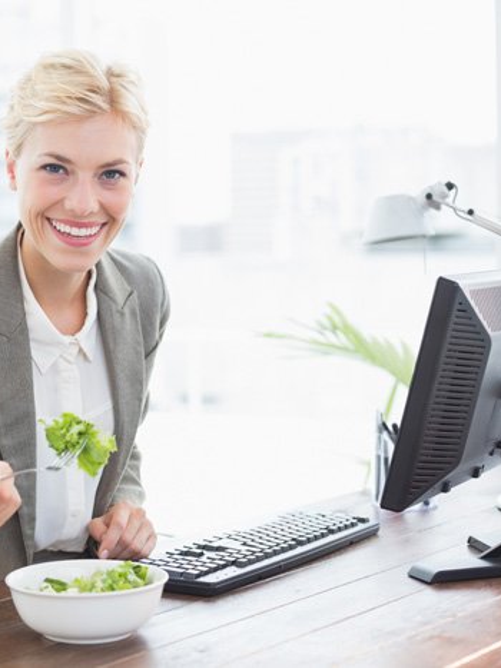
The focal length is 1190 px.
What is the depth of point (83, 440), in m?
1.445
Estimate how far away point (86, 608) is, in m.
1.277
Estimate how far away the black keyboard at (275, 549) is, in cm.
165.6
